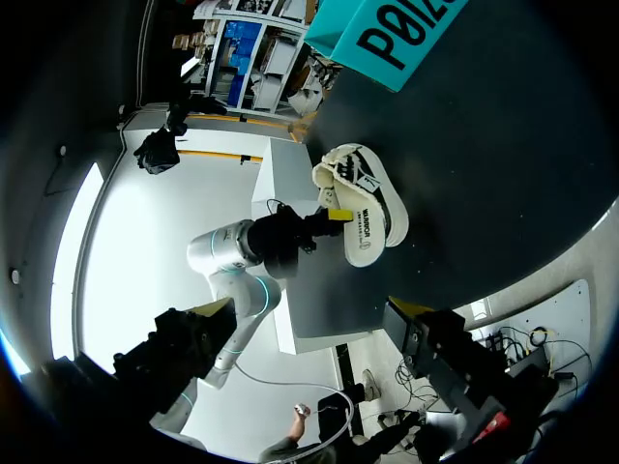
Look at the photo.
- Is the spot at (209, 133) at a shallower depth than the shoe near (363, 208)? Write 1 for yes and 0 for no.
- 0
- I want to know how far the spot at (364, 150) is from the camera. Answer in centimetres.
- about 36.6 cm
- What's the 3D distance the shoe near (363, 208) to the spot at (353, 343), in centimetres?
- about 163.1 cm
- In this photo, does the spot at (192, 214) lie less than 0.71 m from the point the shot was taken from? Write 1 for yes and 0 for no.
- 0
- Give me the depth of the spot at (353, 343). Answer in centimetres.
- about 155.8 cm
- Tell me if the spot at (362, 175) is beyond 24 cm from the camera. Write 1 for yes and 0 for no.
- 1
